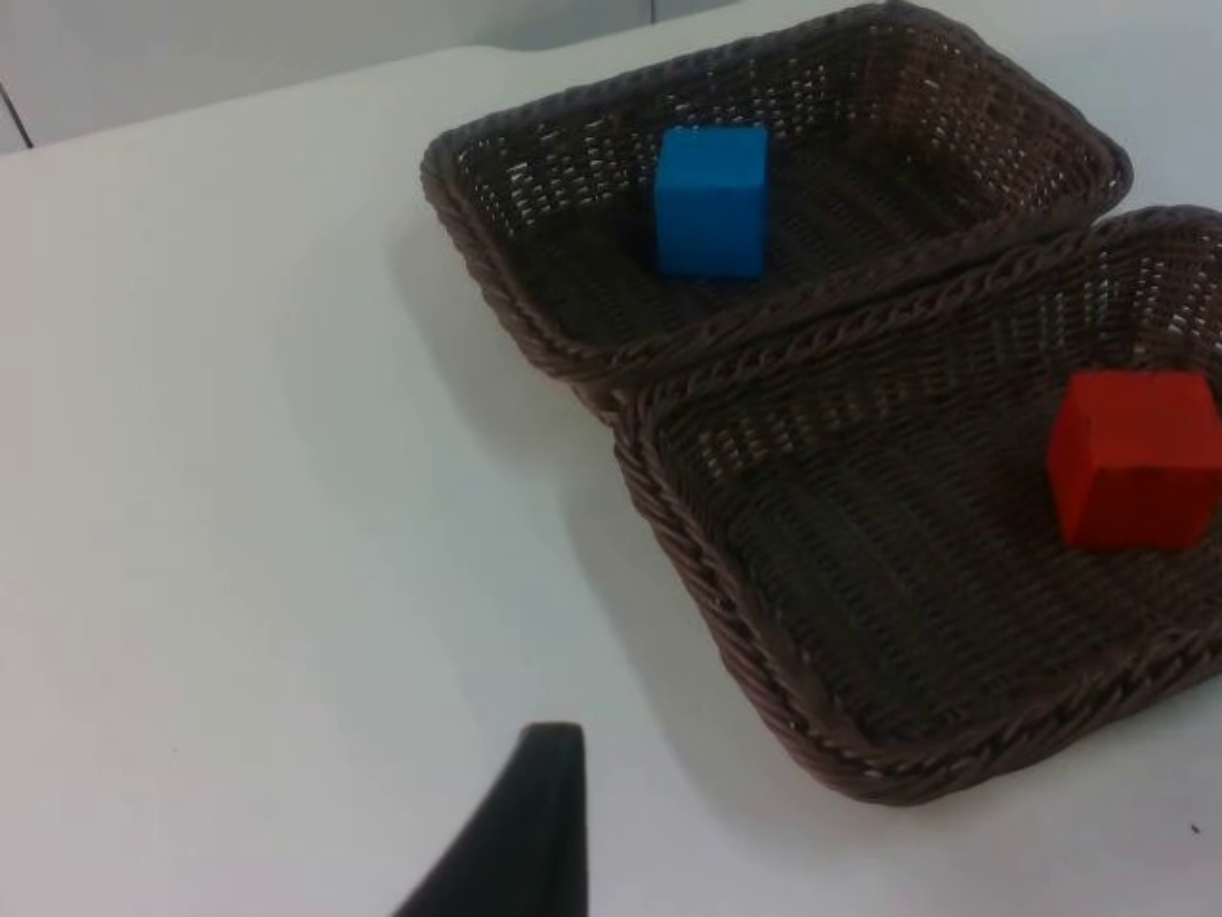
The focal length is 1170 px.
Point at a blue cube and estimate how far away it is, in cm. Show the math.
Position in the image: (711, 201)
Endpoints: (711, 127), (711, 277)
Size in the image = 277 - 127 = 150 px
Actual size ≈ 7.0 cm
Depth = focal length · actual size / size in the image = 1170 · 7.0 / 150 = 54.6 cm
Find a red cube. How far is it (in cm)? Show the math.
Position in the image: (1137, 457)
Endpoints: (1134, 371), (1134, 549)
Size in the image = 549 - 371 = 178 px
Actual size ≈ 6.9 cm
Depth = focal length · actual size / size in the image = 1170 · 6.9 / 178 = 45.4 cm
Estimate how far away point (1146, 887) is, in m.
0.390
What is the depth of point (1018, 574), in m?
0.460
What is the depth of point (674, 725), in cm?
43.5
